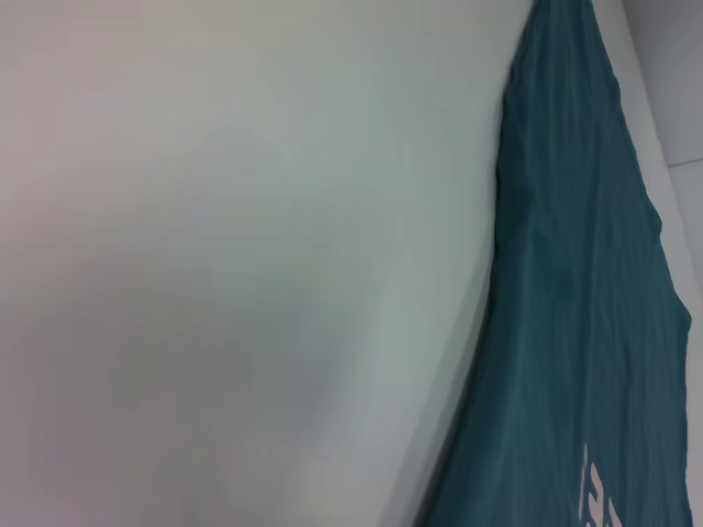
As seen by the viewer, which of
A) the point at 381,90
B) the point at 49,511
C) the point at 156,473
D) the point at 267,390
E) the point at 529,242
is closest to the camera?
the point at 49,511

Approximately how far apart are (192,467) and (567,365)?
30.2 centimetres

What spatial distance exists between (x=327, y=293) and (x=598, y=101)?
1.623ft

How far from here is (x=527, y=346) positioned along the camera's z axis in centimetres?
33.3

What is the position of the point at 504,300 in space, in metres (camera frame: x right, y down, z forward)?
(0.076, 0.015, 0.319)

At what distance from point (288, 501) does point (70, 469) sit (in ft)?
0.21

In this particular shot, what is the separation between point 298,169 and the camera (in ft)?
0.65

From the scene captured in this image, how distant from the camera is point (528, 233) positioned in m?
0.36

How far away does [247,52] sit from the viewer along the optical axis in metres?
0.19

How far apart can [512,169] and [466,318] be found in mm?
116

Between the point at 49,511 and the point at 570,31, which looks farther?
the point at 570,31

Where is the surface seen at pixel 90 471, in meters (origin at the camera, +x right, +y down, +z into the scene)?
(-0.047, 0.038, 0.125)

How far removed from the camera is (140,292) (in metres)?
0.14

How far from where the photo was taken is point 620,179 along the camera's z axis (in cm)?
64.8

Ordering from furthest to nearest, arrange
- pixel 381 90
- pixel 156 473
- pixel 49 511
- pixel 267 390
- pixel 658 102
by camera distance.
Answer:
pixel 658 102
pixel 381 90
pixel 267 390
pixel 156 473
pixel 49 511

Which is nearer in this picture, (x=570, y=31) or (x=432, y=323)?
(x=432, y=323)

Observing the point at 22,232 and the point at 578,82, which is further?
the point at 578,82

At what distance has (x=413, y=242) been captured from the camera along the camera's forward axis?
10.11 inches

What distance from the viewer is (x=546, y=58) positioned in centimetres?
46.6

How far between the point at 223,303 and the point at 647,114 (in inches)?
35.56

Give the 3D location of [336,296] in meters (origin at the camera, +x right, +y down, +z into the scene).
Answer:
(-0.002, 0.009, 0.205)

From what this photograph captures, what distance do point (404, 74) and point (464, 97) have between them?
0.07 metres

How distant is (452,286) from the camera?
11.07 inches
